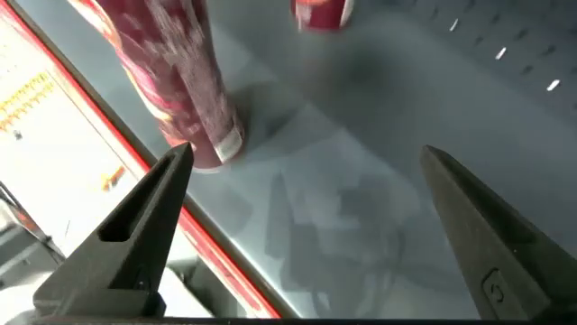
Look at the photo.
What's the z-distance of point (520,234) from the camera?
3.1in
What's the camera's distance to point (224,264)?
9.5in
So how far away from us is point (165,53) in this picture?
5.9in
What's the depth to point (362,117)?
11.4in
How far off is point (418,210) from whoever took this picture?
10.1in
What's the depth to point (478,38)?
12.0in
Tell me if point (206,207) is nearer to the camera than 5in. Write 1 for yes and 0 for no.
0
how far is it point (418,210) to point (206,207)
7.2in
